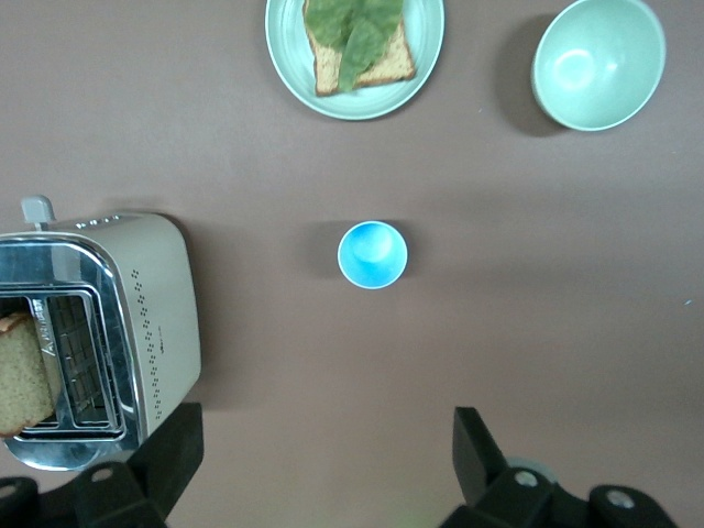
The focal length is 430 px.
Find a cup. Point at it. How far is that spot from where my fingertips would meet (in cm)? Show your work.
Where the fingertips would meet: at (328, 429), depth ~ 16.4 cm
Cup: at (372, 252), depth ~ 55.1 cm
Forward = object depth - fingertip depth = 55.1 - 16.4 = 38.7 cm
Right of the fingertips ~ 3.2 cm
Down from the fingertips ~ -8.3 cm
Distance = sqrt(forward**2 + right**2 + down**2) = sqrt(38.7**2 + 3.2**2 + (-8.3)**2) = 39.7 cm
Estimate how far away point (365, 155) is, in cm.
53.0
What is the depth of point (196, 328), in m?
0.563
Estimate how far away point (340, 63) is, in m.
0.469
